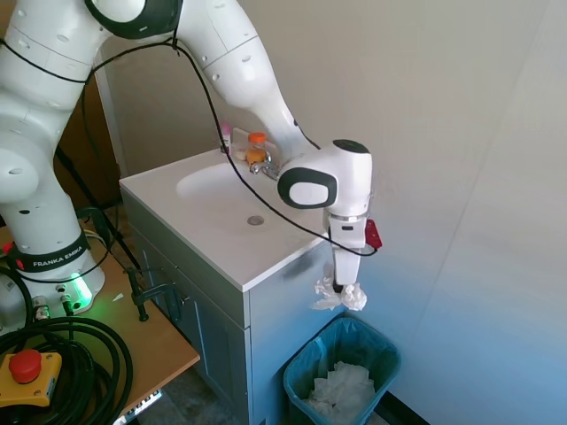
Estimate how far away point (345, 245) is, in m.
0.64
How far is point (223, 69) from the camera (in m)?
0.53
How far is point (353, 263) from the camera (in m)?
0.64
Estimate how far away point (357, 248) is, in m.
0.65
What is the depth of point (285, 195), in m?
0.63
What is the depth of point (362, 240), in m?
0.63
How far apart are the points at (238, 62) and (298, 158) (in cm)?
20.1
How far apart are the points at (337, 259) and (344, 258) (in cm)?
1.1
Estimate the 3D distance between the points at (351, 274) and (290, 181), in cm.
20.8
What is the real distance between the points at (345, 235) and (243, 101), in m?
0.30
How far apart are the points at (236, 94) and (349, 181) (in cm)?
24.6
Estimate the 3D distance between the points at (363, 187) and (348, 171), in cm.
4.5
